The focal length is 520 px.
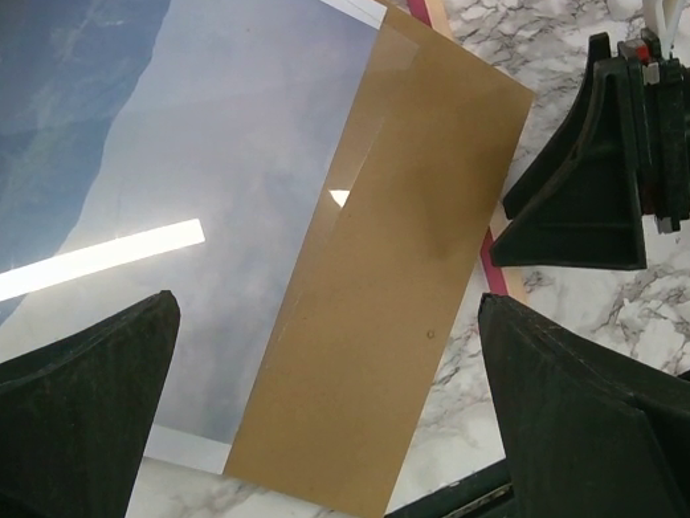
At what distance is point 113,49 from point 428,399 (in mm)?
285

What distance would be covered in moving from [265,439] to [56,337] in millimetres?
125

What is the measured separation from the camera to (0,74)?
0.872 ft

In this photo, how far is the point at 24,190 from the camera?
0.266m

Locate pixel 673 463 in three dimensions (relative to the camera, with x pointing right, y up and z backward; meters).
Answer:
(0.040, -0.025, -0.062)

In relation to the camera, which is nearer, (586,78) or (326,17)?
(586,78)

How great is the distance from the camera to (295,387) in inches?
12.17

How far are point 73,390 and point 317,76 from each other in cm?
27.4

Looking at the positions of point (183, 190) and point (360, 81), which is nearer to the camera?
point (183, 190)

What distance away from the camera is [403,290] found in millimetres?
338

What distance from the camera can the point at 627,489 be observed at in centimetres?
7.2

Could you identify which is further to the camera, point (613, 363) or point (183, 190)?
point (183, 190)

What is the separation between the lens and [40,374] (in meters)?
0.088

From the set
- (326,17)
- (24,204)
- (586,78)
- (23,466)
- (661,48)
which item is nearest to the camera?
(23,466)

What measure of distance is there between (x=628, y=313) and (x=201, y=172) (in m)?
0.343

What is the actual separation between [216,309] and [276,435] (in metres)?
0.080

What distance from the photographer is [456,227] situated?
355 mm

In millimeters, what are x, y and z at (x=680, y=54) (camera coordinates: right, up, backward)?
(304, 185, -455)

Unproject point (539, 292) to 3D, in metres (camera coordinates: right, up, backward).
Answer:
(0.144, -0.024, -0.382)

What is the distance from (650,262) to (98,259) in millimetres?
412

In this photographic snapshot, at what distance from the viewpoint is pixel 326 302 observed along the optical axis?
1.046 ft

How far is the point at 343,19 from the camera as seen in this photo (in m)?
0.336

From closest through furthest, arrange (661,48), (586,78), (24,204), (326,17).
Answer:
1. (661,48)
2. (24,204)
3. (586,78)
4. (326,17)
